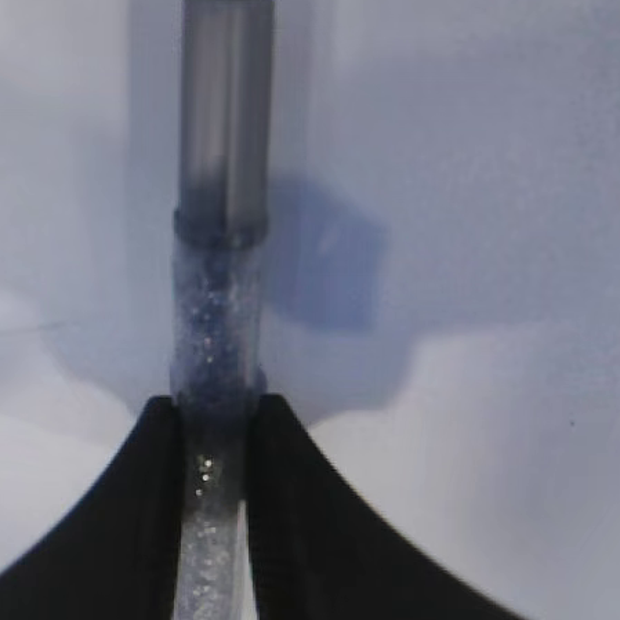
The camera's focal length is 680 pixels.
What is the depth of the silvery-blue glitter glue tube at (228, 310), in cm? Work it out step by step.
Physical span ~ 1.4 cm
Opposite edges: (174, 309), (260, 312)
Apparent span = sqrt((260 - 174)**2 + (312 - 309)**2) = 86 px
Distance = focal length * physical span / apparent span = 680 * 1.4 / 86 = 11.1 cm
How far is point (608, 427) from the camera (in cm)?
12.0
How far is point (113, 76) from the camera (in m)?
0.100
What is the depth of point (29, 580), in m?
0.067
